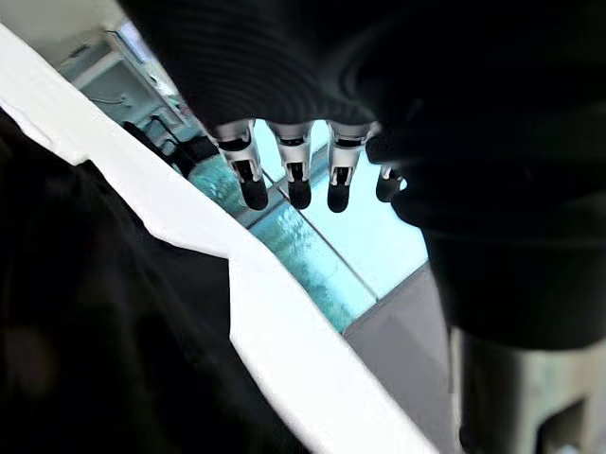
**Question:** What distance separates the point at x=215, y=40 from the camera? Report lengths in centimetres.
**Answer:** 6.4 centimetres

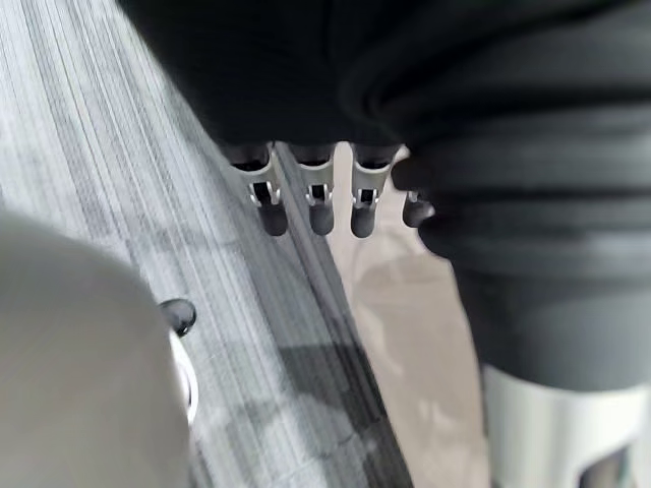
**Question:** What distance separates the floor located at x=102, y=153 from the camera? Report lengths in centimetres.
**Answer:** 52.1 centimetres

